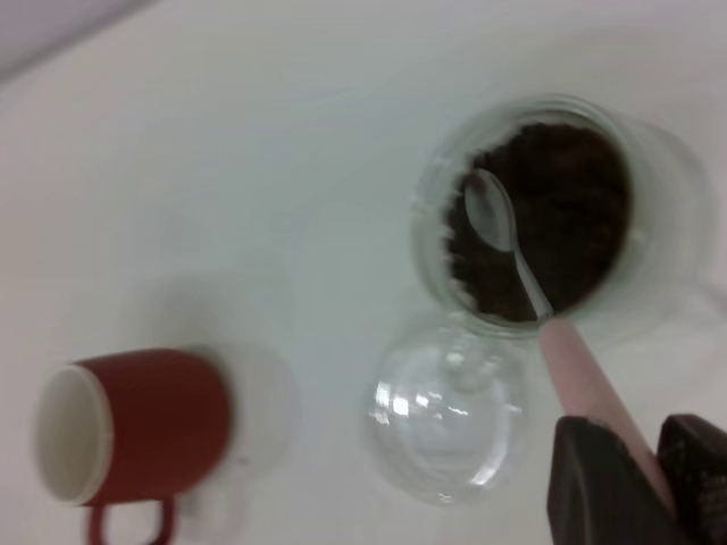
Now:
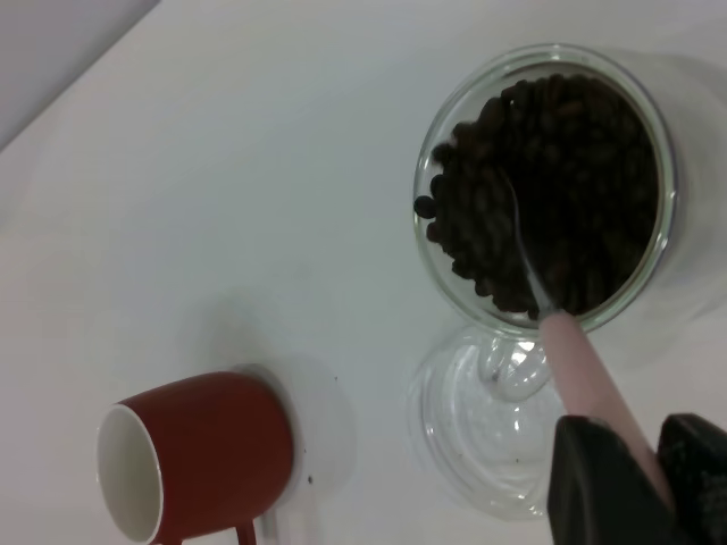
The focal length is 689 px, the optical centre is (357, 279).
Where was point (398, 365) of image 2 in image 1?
[352, 359]
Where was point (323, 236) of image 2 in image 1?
[295, 233]
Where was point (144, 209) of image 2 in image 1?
[106, 183]
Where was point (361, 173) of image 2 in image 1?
[343, 180]
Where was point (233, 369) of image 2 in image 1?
[179, 349]
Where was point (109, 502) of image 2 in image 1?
[42, 460]
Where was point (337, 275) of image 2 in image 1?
[304, 270]
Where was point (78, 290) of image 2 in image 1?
[14, 254]
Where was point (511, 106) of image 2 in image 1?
[513, 138]
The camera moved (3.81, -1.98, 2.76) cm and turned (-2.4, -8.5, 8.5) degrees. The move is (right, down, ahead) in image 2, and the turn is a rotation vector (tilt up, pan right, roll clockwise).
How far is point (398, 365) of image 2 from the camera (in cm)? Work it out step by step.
Match in image 1: (352, 359)
Lens distortion: small
Without the rotation = (352, 359) rotated by (2.4, 8.5, -8.5) degrees = (464, 323)
Disparity in x = 464 - 398 = 66 px
Pixels from centre = 464 - 357 = 107 px
Depth = (focal length * move right - pixels from centre * move ahead) / disparity = (689 * 3.81 - 107 * 2.76) / 66 = (2625.09 - 295.32) / 66 = 2329.77 / 66 = 35.3 cm
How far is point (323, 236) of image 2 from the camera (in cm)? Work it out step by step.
Match in image 1: (295, 233)
Lens distortion: small
Without the rotation = (295, 233) rotated by (2.4, 8.5, -8.5) degrees = (389, 206)
Disparity in x = 389 - 323 = 66 px
Pixels from centre = 389 - 357 = 32 px
Depth = (focal length * move right - pixels from centre * move ahead) / disparity = (689 * 3.81 - 32 * 2.76) / 66 = (2625.09 - 88.32) / 66 = 2536.77 / 66 = 38.4 cm
